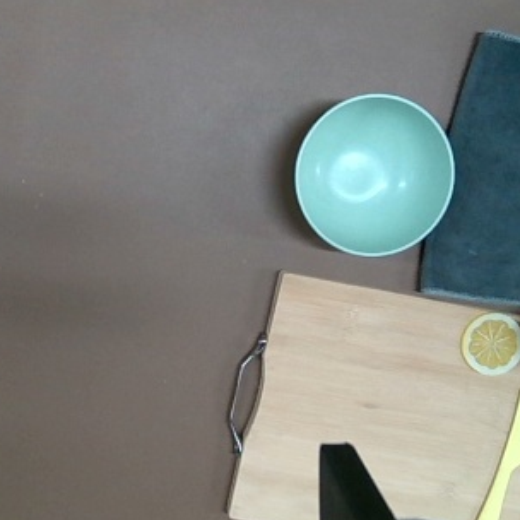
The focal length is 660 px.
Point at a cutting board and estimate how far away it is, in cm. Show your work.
Position in the image: (368, 373)
Opposite edges: (406, 519), (443, 301)
Size in pixels = sqrt((443 - 406)^2 + (519 - 301)^2) = 221 px
Physical size: about 20.8 cm
Depth = focal length * physical size / size in pixels = 660 * 20.8 / 221 = 62.1 cm
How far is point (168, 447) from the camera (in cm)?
60.8
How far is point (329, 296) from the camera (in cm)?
59.1
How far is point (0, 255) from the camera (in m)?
0.58
